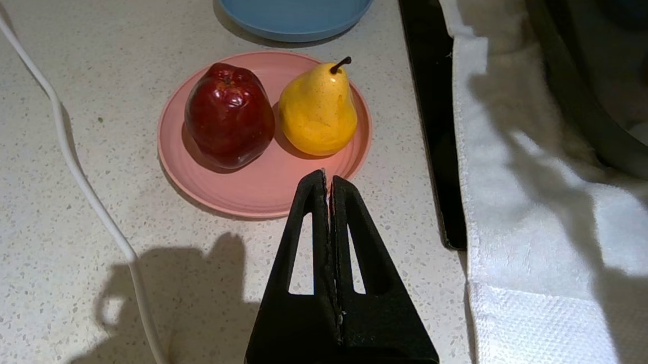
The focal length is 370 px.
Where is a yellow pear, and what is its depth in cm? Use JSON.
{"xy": [318, 115], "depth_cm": 29.0}
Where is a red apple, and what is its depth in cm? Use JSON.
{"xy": [228, 110], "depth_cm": 26.9}
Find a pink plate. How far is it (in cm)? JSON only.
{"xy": [248, 192], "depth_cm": 31.6}
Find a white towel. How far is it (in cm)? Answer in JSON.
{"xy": [556, 211], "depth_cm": 31.0}
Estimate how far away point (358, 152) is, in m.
0.337
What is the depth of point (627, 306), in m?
0.273
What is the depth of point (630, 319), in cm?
26.9
